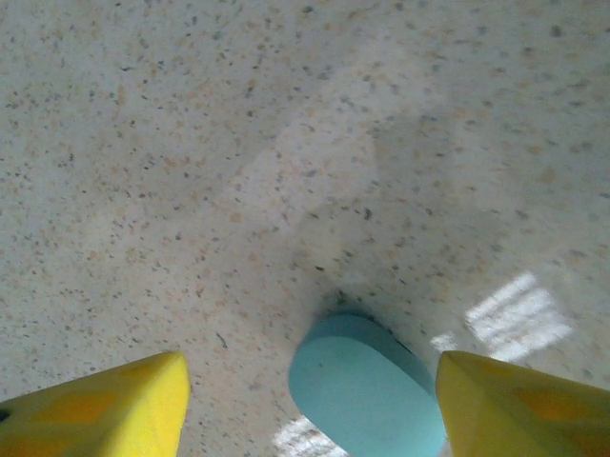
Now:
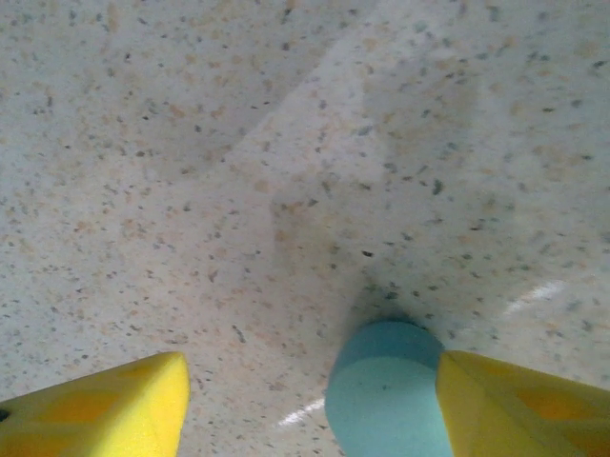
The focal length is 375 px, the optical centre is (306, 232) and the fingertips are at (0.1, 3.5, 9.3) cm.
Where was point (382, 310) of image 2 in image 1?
[333, 313]
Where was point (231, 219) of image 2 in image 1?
[213, 245]
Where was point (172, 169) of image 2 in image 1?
[166, 207]
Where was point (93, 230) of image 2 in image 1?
[103, 258]
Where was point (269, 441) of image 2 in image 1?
[250, 437]
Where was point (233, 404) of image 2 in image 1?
[219, 404]
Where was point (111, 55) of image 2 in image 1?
[120, 122]
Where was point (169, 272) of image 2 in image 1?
[164, 291]
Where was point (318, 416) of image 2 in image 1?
[290, 411]
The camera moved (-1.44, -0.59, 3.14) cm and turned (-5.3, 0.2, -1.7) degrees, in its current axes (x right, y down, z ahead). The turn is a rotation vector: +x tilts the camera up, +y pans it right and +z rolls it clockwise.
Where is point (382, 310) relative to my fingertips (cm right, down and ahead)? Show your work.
Same point in image 1: (333, 313)
Lens distortion: small
Corrected for the turn = (333, 313) rotated by (5.3, -0.2, 1.7) degrees = (329, 278)
Shift in x = 329 − 382 = -53 px
Pixels from centre = 329 − 306 = 23 px
Depth = (focal length × move right − pixels from centre × move ahead) / shift = (375 × (-1.44) − 23 × 3.14) / (-53) = (-540 − 72.22) / (-53) = -612.22 / (-53) = 11.6 cm
Right of the camera = (x − centre x) × depth / focal length = (382 − 306) × 11.6 / 375 = 2.4 cm
Down from the camera = (y − centre y) × depth / focal length = (310 − 232) × 11.6 / 375 = 2.4 cm
From the fingertips = (right, down, depth) − fingertips = (2.4, 2.4, 11.6) − (0.1, 3.5, 9.3) = (2.3, -1.1, 2.3) cm
Would closing now pinch that exact spot? no
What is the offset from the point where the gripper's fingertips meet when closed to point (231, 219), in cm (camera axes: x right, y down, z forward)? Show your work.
Same point in image 1: (213, 245)
Lens distortion: small
Corrected for the turn = (213, 245) rotated by (5.3, -0.2, 1.7) degrees = (212, 207)
Shift in x = 212 − 231 = -19 px
Pixels from centre = 212 − 306 = -94 px
Depth = (focal length × move right − pixels from centre × move ahead) / shift = (375 × (-1.44) − (-94) × 3.14) / (-19) = (-540 − (-295.16)) / (-19) = -244.84 / (-19) = 12.9 cm
Right of the camera = (x − centre x) × depth / focal length = (231 − 306) × 12.9 / 375 = -2.6 cm
Down from the camera = (y − centre y) × depth / focal length = (219 − 232) × 12.9 / 375 = -0.4 cm
From the fingertips = (right, down, depth) − fingertips = (-2.6, -0.4, 12.9) − (0.1, 3.5, 9.3) = (-2.7, -3.9, 3.6) cm
Would closing now pinch that exact spot? no
